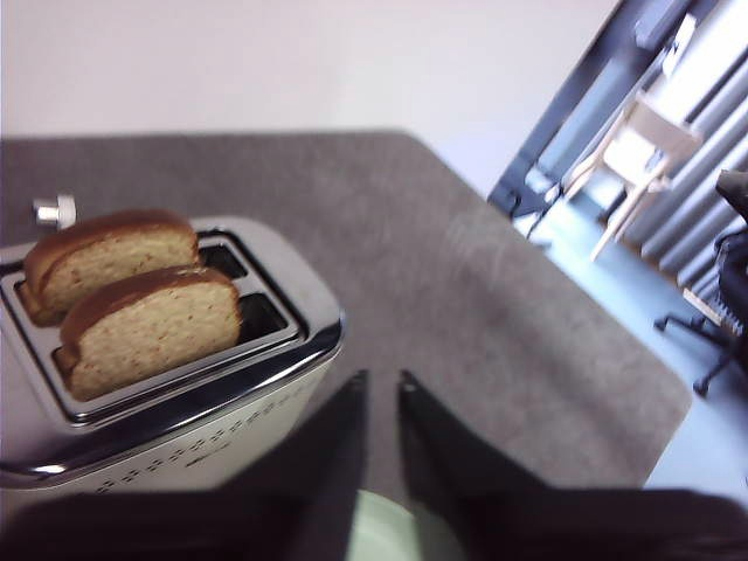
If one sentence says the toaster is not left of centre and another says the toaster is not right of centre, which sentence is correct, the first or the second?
the second
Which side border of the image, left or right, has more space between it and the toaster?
right
